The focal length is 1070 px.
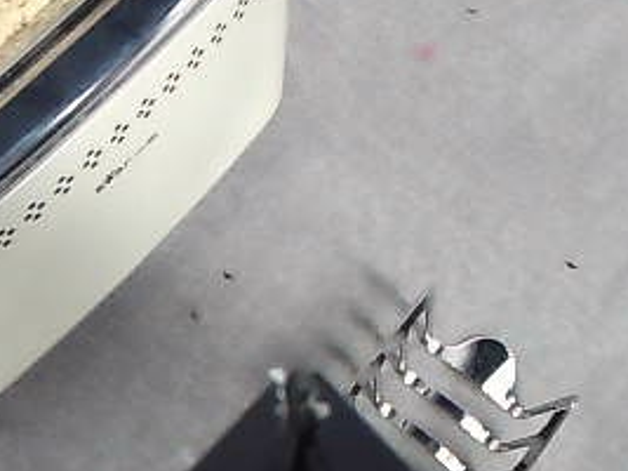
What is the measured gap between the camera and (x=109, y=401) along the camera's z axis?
19.28 inches

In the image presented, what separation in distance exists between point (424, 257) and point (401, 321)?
1.36 inches

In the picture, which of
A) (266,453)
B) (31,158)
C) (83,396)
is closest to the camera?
(266,453)

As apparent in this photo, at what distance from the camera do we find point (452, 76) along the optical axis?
21.98 inches

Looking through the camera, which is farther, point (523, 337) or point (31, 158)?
point (523, 337)

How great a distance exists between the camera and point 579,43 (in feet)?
1.864

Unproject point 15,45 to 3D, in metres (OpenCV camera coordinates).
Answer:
(-0.096, -0.061, 0.339)

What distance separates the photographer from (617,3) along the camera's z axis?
57.8cm

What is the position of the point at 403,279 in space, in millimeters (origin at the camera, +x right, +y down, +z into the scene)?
(43, 21, 517)

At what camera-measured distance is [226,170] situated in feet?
1.750

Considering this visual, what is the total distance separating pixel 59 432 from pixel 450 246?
8.02 inches

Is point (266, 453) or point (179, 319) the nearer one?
point (266, 453)

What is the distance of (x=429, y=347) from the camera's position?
0.504 meters

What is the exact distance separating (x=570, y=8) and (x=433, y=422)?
240 millimetres

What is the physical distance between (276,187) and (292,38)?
0.087 meters

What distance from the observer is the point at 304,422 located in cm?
11.6

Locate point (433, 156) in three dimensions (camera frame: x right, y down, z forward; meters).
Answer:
(0.061, -0.040, 0.541)

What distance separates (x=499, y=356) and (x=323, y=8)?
8.17 inches

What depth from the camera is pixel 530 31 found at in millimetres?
570

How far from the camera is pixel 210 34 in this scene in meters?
0.387

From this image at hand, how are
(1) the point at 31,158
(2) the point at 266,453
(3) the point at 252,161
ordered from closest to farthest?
(2) the point at 266,453 < (1) the point at 31,158 < (3) the point at 252,161

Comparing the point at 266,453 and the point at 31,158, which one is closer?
the point at 266,453

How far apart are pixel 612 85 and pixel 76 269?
29.7cm
